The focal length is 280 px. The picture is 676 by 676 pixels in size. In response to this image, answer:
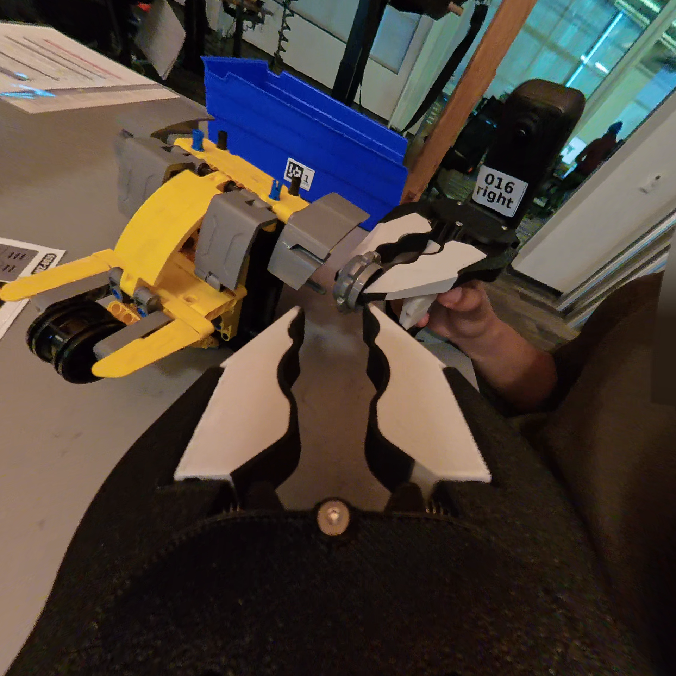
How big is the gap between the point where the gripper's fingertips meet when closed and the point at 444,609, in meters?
0.124

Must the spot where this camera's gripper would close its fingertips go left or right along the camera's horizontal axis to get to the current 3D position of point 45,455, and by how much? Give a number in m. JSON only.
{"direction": "left", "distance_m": 0.143}

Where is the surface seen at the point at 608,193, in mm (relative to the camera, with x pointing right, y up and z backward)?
(2193, 1167, -2295)

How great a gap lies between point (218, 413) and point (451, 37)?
6.580 meters

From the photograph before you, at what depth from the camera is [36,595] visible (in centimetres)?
11.2

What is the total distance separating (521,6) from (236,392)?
292.0 centimetres

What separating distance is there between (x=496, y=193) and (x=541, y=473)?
233 millimetres

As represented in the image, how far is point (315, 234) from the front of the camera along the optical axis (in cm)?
12.5

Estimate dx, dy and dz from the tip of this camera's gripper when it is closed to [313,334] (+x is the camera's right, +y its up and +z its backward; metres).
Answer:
(-0.022, -0.011, -0.108)

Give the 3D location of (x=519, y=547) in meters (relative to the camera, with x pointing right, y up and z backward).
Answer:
(0.033, -0.038, -0.052)

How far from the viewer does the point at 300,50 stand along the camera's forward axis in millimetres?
4699

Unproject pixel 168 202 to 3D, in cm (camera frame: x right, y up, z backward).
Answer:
(-7.4, 5.9, -12.3)

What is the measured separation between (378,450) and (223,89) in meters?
0.460

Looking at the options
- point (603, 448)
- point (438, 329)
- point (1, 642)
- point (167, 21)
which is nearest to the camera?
point (1, 642)

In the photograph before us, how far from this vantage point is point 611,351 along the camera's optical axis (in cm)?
24.3

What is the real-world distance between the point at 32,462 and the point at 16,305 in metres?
0.107

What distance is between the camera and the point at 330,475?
0.609 feet

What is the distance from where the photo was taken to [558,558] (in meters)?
0.050

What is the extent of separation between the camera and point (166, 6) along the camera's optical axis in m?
2.137

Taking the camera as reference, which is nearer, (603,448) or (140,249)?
(140,249)

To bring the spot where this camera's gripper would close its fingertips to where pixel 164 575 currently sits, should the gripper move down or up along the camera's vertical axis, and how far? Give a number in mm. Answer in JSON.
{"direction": "down", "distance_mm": 52}

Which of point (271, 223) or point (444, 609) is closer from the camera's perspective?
point (444, 609)

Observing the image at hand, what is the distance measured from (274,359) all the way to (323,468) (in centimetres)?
11.9

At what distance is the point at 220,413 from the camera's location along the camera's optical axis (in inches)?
3.04

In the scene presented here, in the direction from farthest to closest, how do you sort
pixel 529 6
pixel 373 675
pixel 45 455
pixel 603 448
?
1. pixel 529 6
2. pixel 603 448
3. pixel 45 455
4. pixel 373 675

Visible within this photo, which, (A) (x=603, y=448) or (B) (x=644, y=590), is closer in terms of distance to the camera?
(B) (x=644, y=590)

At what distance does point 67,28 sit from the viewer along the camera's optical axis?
1382 mm
